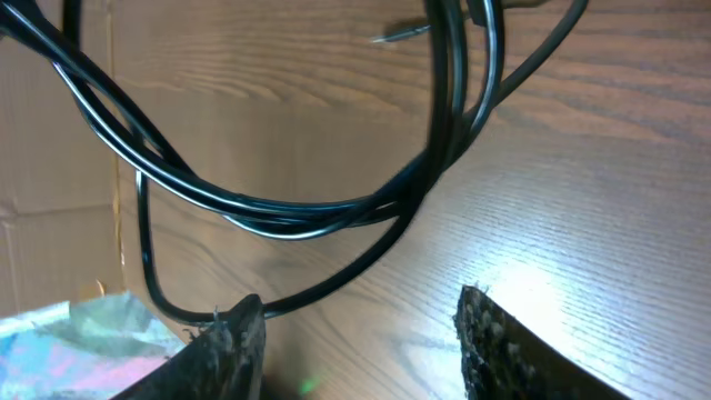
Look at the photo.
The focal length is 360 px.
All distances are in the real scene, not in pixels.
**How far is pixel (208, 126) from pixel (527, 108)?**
421 millimeters.

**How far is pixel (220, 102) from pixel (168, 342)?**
778 millimeters.

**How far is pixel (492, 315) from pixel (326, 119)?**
317 millimeters.

